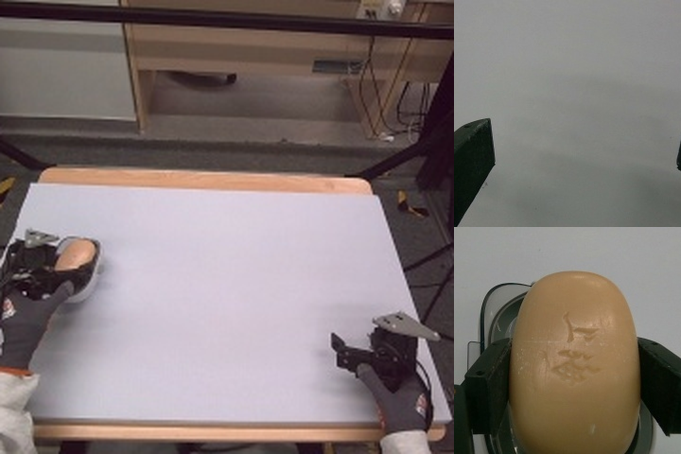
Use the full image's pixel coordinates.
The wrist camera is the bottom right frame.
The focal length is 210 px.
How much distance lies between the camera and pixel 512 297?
0.144 m

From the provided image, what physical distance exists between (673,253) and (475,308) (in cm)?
24.4

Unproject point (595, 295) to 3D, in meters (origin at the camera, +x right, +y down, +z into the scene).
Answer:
(0.012, -0.019, 0.090)

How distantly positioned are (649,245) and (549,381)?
25.8 cm

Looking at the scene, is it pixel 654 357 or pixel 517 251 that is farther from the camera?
pixel 517 251

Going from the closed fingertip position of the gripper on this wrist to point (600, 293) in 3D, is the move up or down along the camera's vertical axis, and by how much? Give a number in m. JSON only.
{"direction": "up", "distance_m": 0.028}

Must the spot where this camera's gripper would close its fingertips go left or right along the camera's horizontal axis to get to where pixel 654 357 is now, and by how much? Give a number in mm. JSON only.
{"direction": "right", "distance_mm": 34}

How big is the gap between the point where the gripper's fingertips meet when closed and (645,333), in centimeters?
11.0

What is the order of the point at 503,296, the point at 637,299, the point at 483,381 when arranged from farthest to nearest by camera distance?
1. the point at 637,299
2. the point at 503,296
3. the point at 483,381

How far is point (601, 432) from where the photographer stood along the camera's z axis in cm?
7.5

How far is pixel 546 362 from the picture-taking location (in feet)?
0.258

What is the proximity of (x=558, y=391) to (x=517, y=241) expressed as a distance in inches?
8.91

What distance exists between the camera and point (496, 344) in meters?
0.090

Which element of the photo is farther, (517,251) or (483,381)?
(517,251)

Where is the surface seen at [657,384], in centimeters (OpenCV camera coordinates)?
(3.4, 1.7, 8.1)

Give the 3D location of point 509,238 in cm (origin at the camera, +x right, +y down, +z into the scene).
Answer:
(-7.2, -12.6, 24.6)

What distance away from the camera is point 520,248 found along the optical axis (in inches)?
9.39

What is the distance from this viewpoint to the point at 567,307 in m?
0.086

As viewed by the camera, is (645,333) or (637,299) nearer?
(645,333)

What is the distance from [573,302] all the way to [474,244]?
0.687ft

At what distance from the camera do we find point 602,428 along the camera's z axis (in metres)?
0.075

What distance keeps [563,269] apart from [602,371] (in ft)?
0.574

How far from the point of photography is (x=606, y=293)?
93 millimetres

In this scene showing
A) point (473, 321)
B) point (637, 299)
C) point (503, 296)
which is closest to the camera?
point (503, 296)

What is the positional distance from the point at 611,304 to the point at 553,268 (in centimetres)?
15.5

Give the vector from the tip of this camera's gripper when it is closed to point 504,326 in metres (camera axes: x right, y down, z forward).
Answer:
(-0.043, -0.017, 0.025)

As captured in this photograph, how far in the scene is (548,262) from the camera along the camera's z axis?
23.1 centimetres
